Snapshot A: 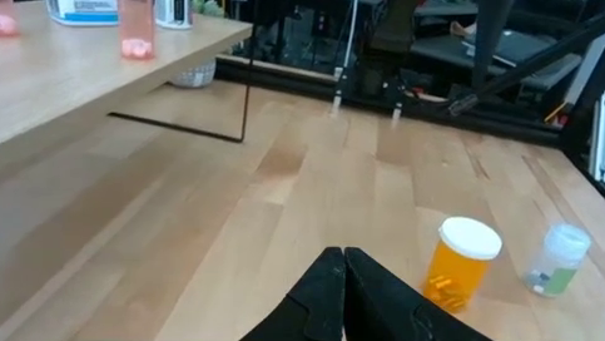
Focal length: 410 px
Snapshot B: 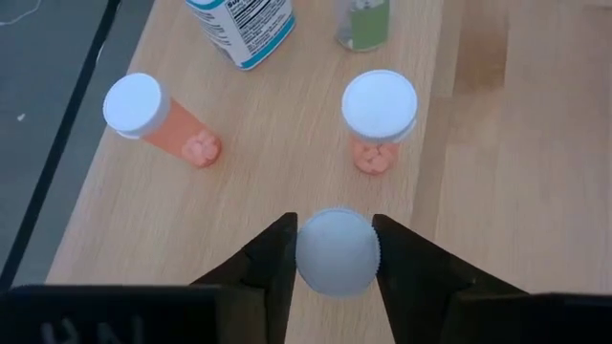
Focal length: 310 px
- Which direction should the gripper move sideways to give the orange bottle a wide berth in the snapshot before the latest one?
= left
